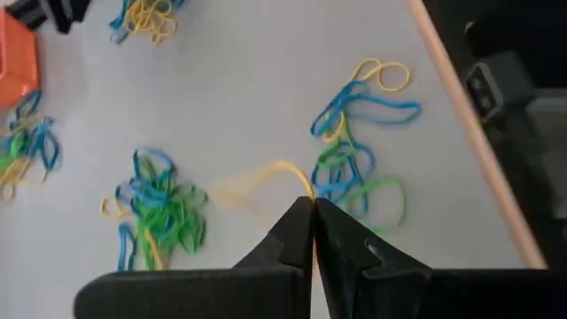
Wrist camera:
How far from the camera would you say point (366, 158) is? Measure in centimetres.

About 29.8 centimetres.

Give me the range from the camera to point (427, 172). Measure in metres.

About 0.277 metres.

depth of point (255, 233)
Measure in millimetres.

About 322 millimetres.

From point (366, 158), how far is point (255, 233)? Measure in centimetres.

About 14.7 centimetres.

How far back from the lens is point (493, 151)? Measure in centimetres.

About 26.3 centimetres.

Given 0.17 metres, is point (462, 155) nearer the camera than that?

No.

